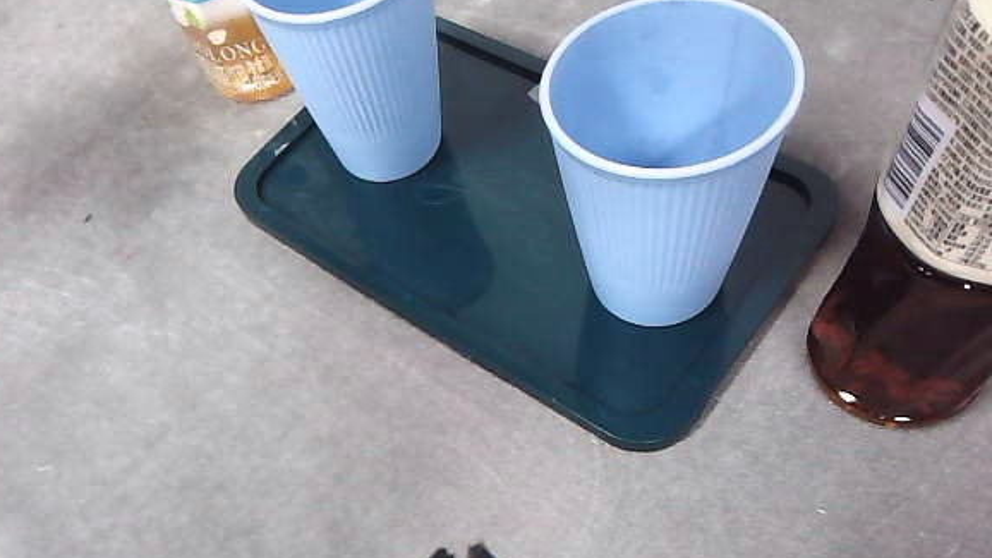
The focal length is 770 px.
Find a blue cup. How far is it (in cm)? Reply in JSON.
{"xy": [670, 97], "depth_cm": 30.1}
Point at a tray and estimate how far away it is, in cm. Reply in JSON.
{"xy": [464, 244], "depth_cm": 37.0}
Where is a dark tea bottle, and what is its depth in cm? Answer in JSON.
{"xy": [901, 325], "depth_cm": 23.5}
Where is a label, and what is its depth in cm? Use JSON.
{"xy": [936, 182], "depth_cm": 19.0}
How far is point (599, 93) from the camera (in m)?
0.293
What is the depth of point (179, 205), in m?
0.417
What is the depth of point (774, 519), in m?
0.291
